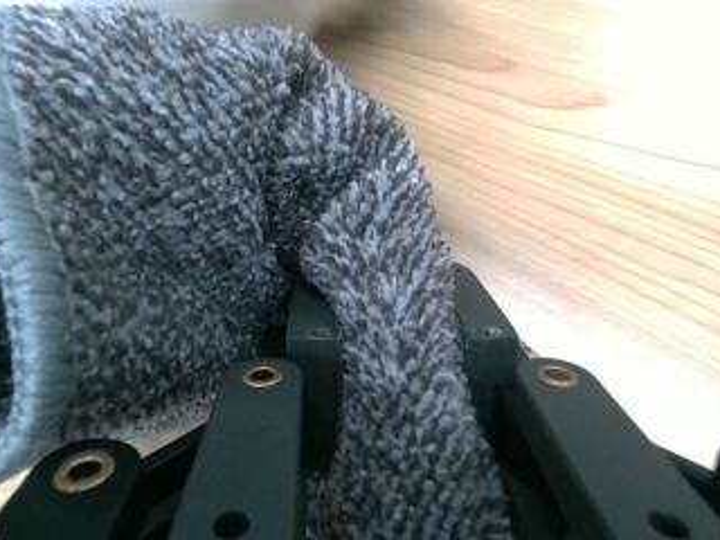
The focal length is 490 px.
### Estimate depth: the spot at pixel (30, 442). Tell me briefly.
Somewhere near 7.1 cm.

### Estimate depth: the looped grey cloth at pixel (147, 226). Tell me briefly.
Somewhere near 7.9 cm.

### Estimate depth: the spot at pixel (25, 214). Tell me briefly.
Somewhere near 6.7 cm.

